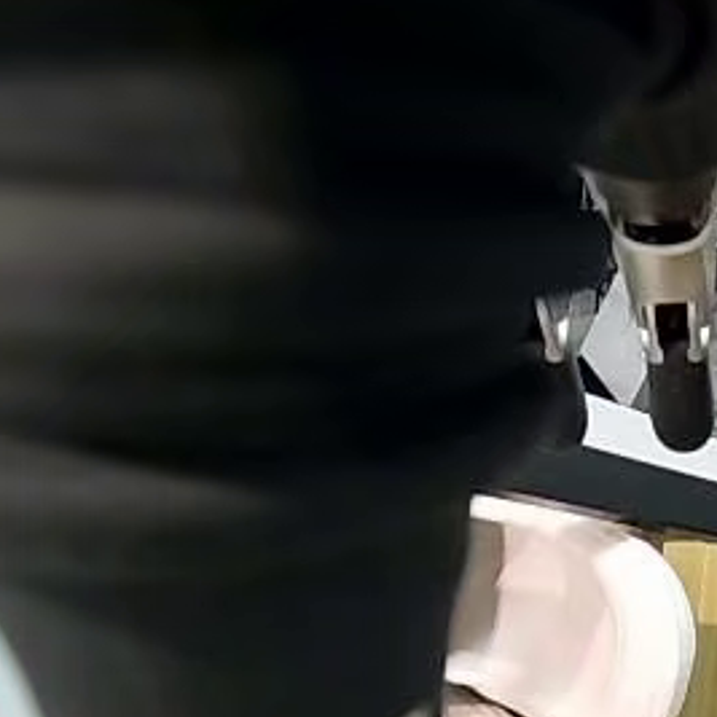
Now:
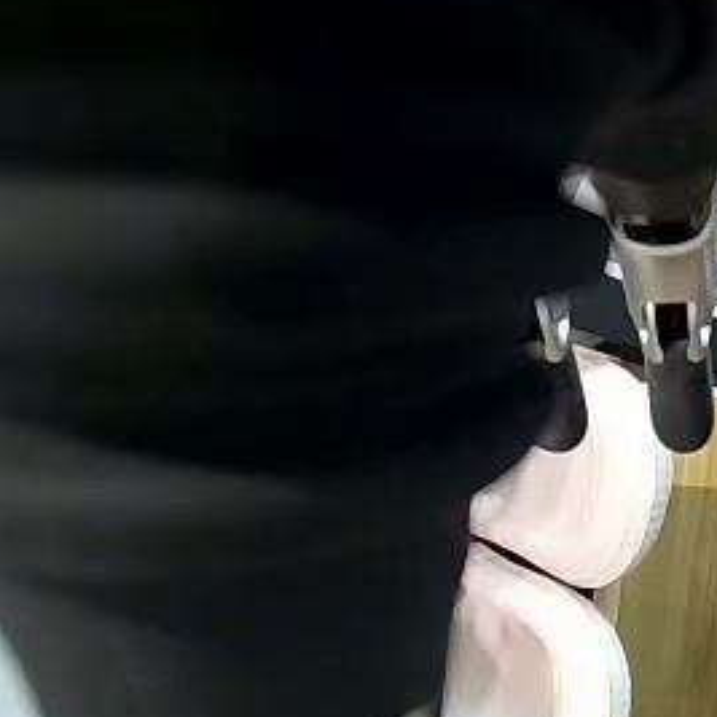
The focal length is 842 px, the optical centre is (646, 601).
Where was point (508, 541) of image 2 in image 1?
[529, 710]
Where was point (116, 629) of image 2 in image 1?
on the gripper
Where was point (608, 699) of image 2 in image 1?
out of view
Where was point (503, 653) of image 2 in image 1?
out of view
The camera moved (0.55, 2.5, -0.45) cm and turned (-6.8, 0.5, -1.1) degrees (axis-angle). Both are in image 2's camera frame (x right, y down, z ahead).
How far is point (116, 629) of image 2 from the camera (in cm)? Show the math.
Same point in image 1: it moves with the camera, so can't triangulate
Estimated depth: about 4.6 cm
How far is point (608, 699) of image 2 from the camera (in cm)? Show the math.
Same point in image 1: out of view, so can't triangulate
Estimated depth: about 30.2 cm
